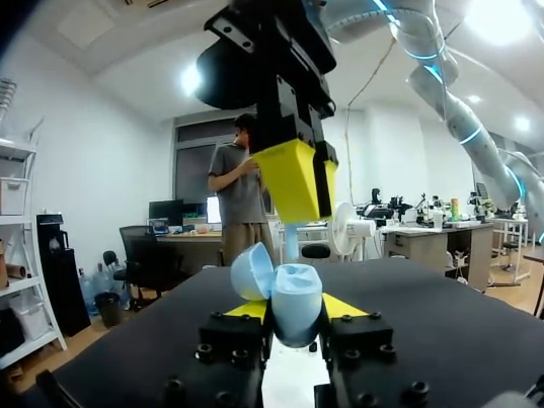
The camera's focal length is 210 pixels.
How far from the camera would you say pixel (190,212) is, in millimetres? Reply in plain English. Relative to the camera, pixel (190,212) sits at a depth of 2947 millimetres.
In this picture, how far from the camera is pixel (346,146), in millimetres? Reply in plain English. The camera sees pixel (346,146) at a depth of 2769 millimetres.
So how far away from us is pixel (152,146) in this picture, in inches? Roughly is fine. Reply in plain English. Pixel (152,146) appears at a camera distance of 112 inches.
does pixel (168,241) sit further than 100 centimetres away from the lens yep
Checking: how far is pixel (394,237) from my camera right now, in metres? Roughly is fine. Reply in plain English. Pixel (394,237) lies at roughly 1.50 metres from the camera.
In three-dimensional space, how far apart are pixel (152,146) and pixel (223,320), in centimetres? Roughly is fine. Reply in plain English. The straight-line distance between pixel (152,146) and pixel (223,320) is 344 centimetres.
